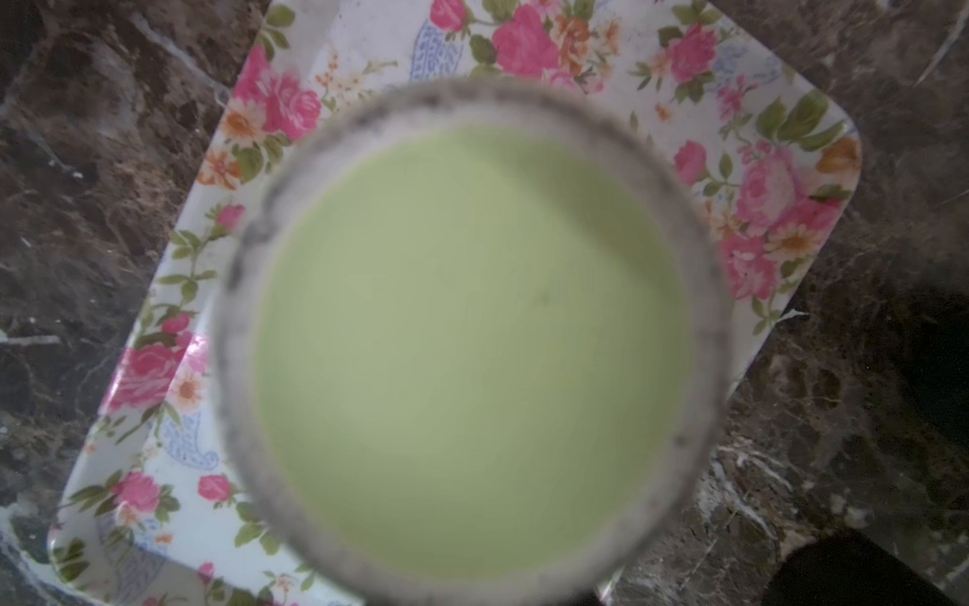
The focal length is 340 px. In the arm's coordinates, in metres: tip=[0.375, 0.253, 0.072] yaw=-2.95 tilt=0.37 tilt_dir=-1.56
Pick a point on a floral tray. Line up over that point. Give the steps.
Floral tray: at (159, 535)
Spot straight below the gripper: (475, 411)
Error right in the picture ≈ -0.137 m
Error up in the picture ≈ -0.050 m
Picture right, in the arm's axes = (cos(yaw), sin(yaw)) = (cos(-2.95), sin(-2.95)) = (-0.982, -0.190)
Picture up, in the arm's axes = (-sin(yaw), cos(yaw)) = (0.190, -0.982)
Move = error right × picture right + error up × picture up = -0.137 × (-0.982, -0.190) + (-0.050) × (0.190, -0.982) = (0.125, 0.075) m
New position = tip + move = (0.375, 0.253) + (0.125, 0.075) = (0.500, 0.328) m
Distance to move = √(0.125² + 0.075²) = 0.146 m
Lined up before moving (within 0.02 m)? 0.146 ≥ 0.02, so no
